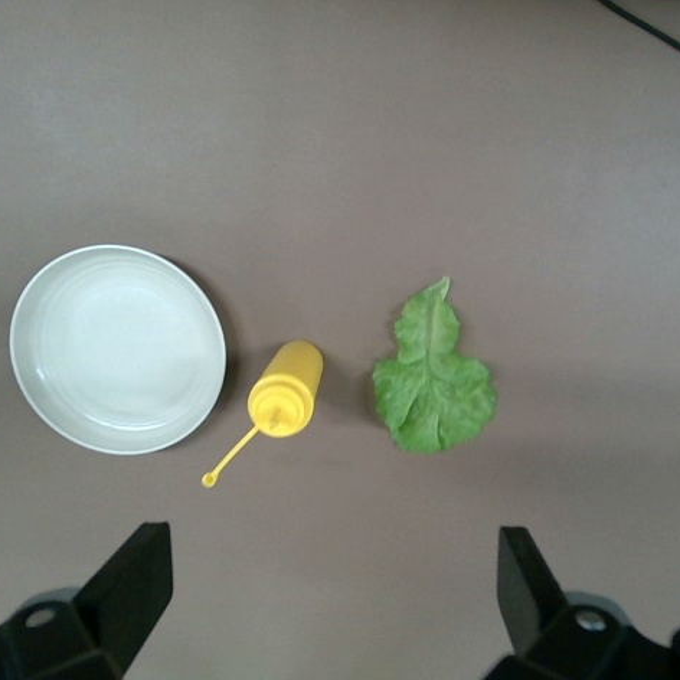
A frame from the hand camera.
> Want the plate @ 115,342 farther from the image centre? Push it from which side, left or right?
Right
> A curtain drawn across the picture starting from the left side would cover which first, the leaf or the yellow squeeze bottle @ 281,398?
The yellow squeeze bottle
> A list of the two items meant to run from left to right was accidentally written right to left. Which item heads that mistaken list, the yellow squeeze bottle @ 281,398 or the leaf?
The leaf
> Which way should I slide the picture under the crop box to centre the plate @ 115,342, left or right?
Right
